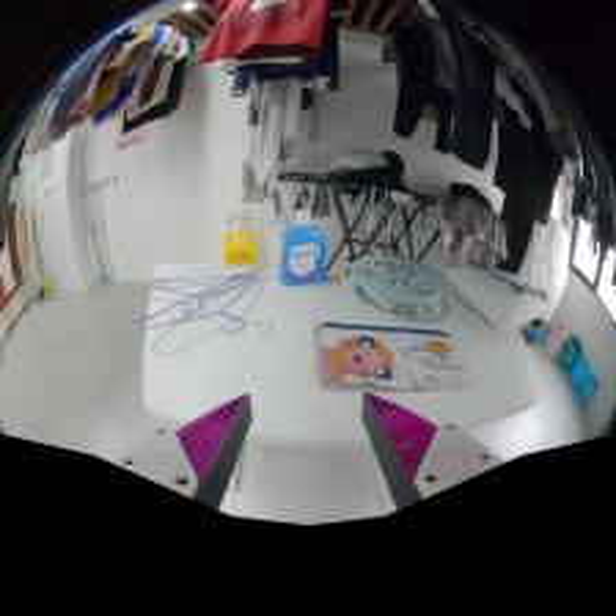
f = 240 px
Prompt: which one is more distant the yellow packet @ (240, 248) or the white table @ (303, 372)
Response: yellow packet

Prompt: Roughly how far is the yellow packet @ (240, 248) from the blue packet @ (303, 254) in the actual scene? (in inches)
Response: 41.6

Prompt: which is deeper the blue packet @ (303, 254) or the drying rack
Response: drying rack

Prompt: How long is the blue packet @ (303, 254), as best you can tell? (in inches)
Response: 8.6

